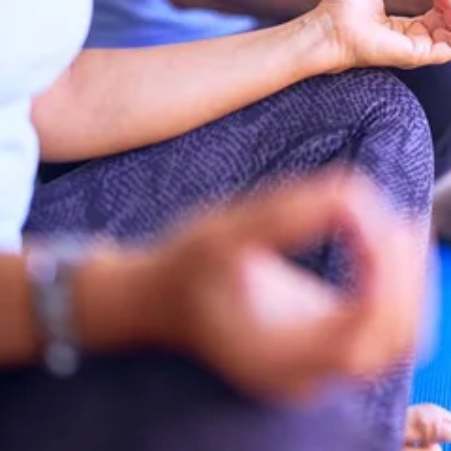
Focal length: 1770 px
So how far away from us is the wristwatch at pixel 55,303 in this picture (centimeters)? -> 85.5 cm.
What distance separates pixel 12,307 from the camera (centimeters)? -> 85.9 cm.
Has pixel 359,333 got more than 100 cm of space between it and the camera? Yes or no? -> No.
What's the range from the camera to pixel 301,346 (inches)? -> 32.8 in.
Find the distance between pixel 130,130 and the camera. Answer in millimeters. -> 1125 mm.
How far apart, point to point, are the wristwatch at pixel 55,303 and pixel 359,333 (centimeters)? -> 15.1 cm.
